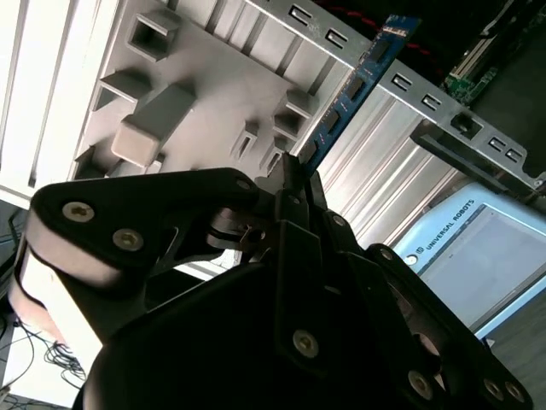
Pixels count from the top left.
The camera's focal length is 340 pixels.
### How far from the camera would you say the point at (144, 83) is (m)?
0.343m.

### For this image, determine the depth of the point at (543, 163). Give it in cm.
23.0cm.

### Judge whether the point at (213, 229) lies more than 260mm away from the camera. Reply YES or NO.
NO.

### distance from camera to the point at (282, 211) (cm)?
11.4cm.

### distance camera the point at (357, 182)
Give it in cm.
41.1cm.

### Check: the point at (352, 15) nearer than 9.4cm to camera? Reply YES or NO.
NO.

